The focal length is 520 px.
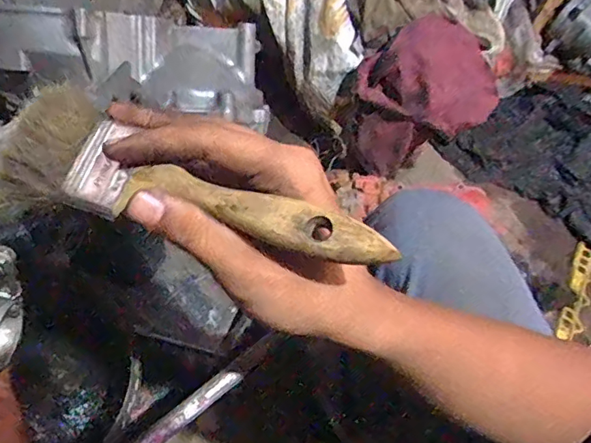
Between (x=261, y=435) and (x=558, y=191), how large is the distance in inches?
29.82

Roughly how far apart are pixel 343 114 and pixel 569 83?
0.587 meters

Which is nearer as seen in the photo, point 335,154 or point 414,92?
point 414,92

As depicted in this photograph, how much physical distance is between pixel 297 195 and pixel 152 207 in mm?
64

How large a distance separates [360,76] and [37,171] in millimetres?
755

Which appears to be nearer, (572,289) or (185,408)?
(185,408)

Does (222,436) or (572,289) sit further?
(572,289)

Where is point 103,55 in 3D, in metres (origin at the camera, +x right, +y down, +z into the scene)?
(-0.243, -0.209, 0.631)

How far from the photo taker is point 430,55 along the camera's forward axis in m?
0.887

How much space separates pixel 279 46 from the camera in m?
0.980

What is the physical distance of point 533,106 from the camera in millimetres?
1156

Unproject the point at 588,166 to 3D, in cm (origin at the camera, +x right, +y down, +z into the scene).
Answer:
(57.9, -10.9, 111.3)

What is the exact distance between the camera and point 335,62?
93.1 cm

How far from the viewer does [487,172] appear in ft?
3.635

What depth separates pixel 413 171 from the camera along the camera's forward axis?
1037 millimetres

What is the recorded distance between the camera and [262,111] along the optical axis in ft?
2.399

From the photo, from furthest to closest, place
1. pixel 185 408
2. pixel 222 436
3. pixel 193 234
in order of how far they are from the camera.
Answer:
1. pixel 222 436
2. pixel 185 408
3. pixel 193 234

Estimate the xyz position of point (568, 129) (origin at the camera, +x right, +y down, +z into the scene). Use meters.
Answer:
(0.563, -0.191, 1.157)

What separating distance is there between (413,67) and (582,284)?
1.724 feet

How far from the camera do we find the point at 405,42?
0.891 meters

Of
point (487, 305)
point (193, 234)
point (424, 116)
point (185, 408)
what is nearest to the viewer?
point (193, 234)

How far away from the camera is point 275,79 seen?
1.027 meters

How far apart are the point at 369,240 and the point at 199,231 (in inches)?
2.88
